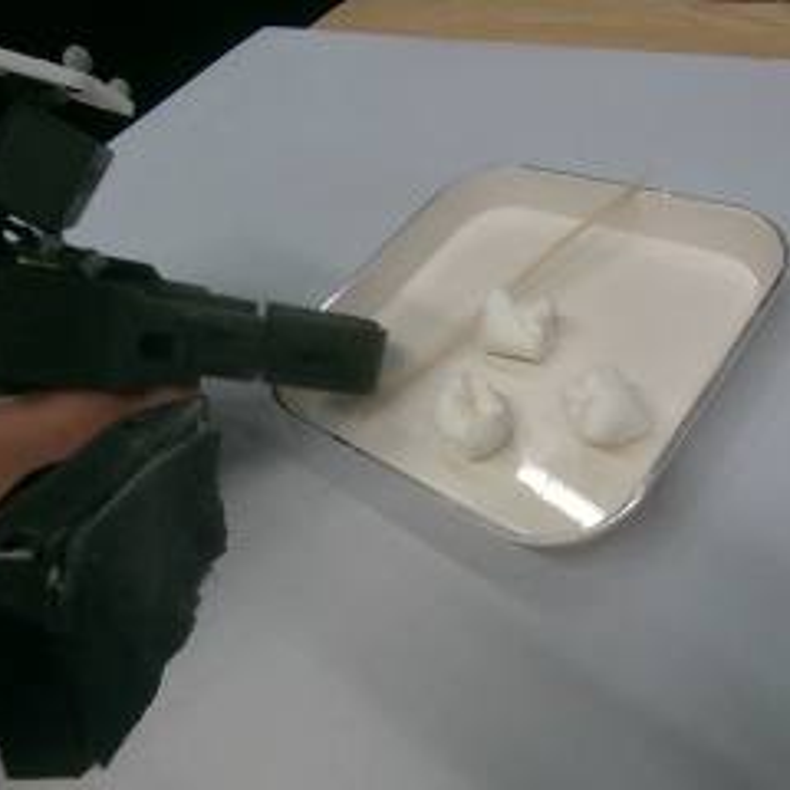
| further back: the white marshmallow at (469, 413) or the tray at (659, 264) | the tray |
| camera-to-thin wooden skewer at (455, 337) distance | 0.28 m |
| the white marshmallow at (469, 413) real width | 0.03 m |
